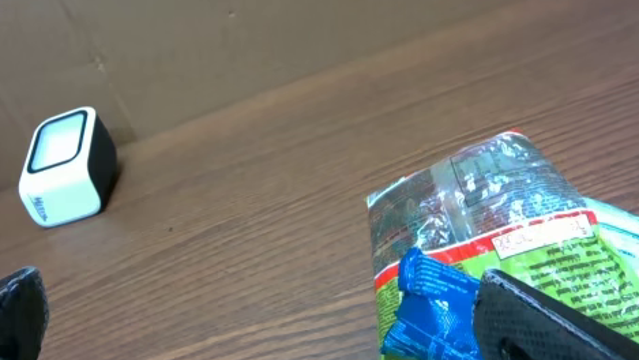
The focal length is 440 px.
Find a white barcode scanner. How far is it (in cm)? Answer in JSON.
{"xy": [68, 172], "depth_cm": 48.6}
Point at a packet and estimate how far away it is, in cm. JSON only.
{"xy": [489, 212], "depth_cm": 25.9}
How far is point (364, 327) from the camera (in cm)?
27.5
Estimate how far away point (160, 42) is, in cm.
59.4
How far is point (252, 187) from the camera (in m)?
0.45
